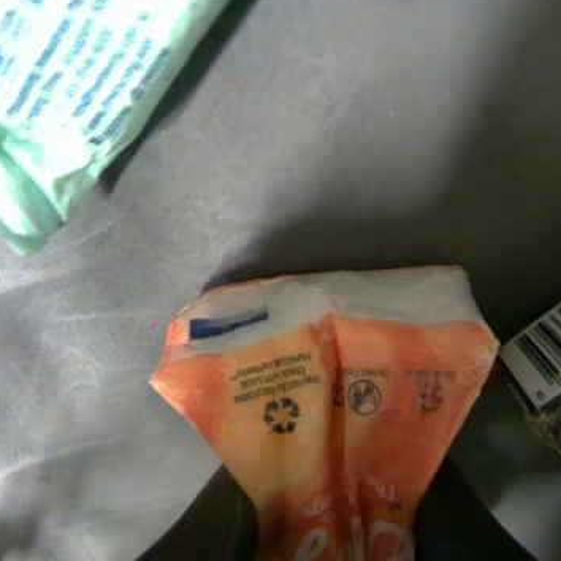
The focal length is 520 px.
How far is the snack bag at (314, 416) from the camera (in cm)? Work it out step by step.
Real size ≈ 3.8 cm
Endpoints: (189, 421), (466, 411)
Size in the image = √((466 − 189)² + (421 − 411)²) = 277 px
Distance from the camera = focal length × real size / size in the image = 520 × 3.8 / 277 = 7.1 cm
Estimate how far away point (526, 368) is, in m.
0.085
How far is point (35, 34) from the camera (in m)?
0.061
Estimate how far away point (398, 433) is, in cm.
7.0
